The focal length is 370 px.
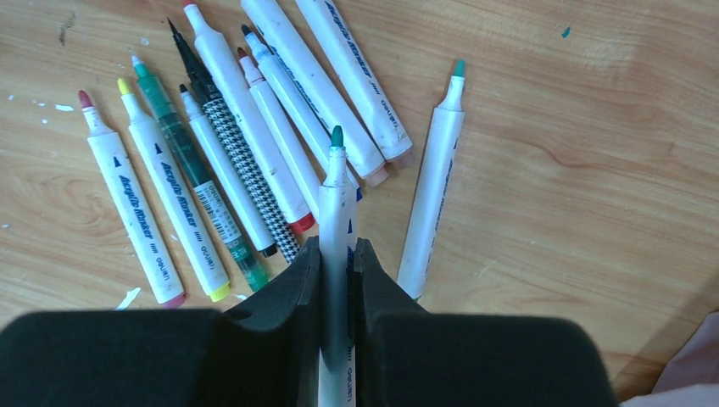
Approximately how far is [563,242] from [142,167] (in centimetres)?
20.4

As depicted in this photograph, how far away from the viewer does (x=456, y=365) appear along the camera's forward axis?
3.1 cm

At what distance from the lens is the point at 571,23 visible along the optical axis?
14.2 cm

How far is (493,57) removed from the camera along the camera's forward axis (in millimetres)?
148

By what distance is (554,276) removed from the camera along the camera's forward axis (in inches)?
6.78

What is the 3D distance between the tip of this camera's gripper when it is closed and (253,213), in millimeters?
49

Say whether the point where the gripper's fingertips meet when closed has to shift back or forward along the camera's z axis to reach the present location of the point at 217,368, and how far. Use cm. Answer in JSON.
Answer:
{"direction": "back", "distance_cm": 10.9}

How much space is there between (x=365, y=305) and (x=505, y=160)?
0.356 feet

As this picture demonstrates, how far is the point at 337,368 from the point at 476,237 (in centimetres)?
9.0

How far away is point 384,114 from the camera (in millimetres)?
149

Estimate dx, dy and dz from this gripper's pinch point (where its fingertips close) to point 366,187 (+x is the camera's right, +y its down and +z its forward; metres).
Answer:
(0.011, -0.026, 0.019)

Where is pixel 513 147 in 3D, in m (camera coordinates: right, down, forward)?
(0.068, -0.024, 0.158)

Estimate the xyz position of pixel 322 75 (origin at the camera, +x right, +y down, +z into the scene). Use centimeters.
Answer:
(-1.4, -5.2, 15.0)

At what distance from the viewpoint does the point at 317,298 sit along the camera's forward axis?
0.102 meters

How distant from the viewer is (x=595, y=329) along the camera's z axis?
0.178m

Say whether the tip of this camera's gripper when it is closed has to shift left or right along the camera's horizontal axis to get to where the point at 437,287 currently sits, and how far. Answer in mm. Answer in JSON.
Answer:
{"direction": "right", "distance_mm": 46}

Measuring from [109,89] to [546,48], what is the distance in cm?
19.2

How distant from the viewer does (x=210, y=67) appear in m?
0.152

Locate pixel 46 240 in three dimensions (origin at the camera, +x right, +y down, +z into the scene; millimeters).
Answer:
(-167, 21, 194)

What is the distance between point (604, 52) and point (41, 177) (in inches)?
10.50

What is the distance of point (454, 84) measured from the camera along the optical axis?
14.7 centimetres

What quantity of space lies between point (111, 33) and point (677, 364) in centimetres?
30.5

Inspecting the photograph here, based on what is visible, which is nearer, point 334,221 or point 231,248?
point 334,221

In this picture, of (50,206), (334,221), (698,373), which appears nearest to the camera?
(334,221)

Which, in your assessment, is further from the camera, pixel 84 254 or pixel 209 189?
pixel 84 254

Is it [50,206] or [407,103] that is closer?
[407,103]

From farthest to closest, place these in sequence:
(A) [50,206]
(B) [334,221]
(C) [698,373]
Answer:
(A) [50,206], (C) [698,373], (B) [334,221]
